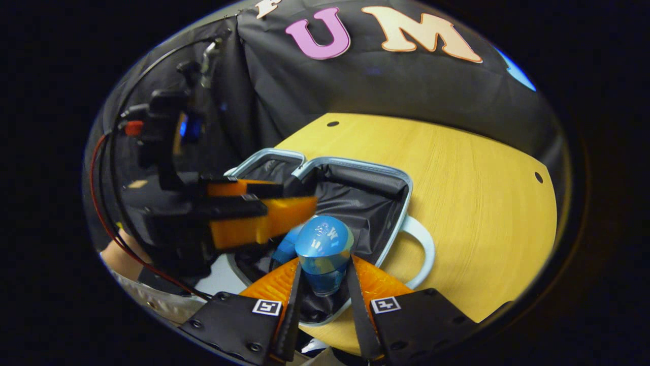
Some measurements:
(1) Between the rounded blue cap at (324, 249) and the white side handle at (428, 247), how much farther out is the latter? Roughly is fine. Answer in a sentence.
Solution: Seen from the camera, the white side handle at (428, 247) lies further off than the rounded blue cap at (324, 249) by about 99 millimeters.
(2) Need depth of point (452, 194) from the camera. Roughly is fine. Tell me briefly.
Solution: The camera sees point (452, 194) at a depth of 287 millimeters.
(3) At what distance from the camera does point (330, 276) appear? Roughly is fine. Tell me briefly.
Solution: The distance between the lens and point (330, 276) is 111 millimeters.
(4) Between point (322, 253) and point (313, 86), how much farther out is the latter? Roughly is fine. Tell me briefly.
Solution: Depth-wise, point (313, 86) exceeds point (322, 253) by 515 millimeters.
(5) Point (437, 200) — depth? Roughly is fine. Answer in a sentence.
Solution: In this image, the depth of point (437, 200) is roughly 293 millimeters.
(6) the depth at point (407, 178)? Roughly is fine. Tell me briefly.
Solution: The picture puts point (407, 178) at a depth of 269 millimeters.
